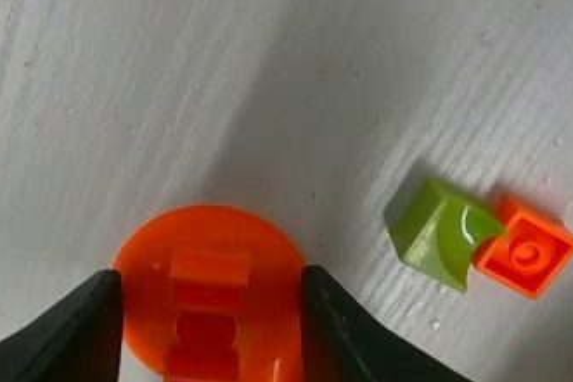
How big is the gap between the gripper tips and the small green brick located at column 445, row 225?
5.1 cm.
